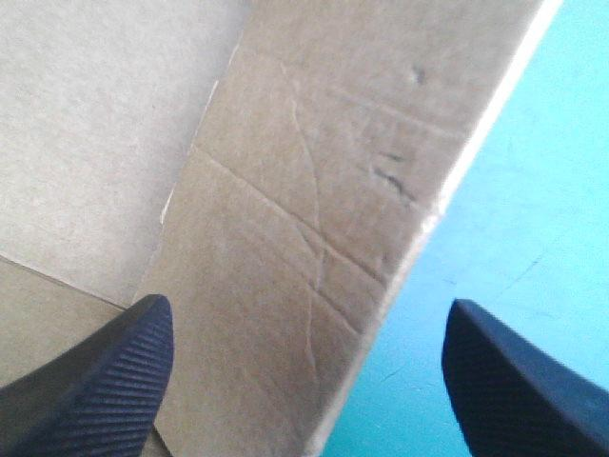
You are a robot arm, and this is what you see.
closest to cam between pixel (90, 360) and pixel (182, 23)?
pixel (90, 360)
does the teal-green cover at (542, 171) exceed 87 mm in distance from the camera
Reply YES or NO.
YES
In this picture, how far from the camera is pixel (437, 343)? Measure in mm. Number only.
226
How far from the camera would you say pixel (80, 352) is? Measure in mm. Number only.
89
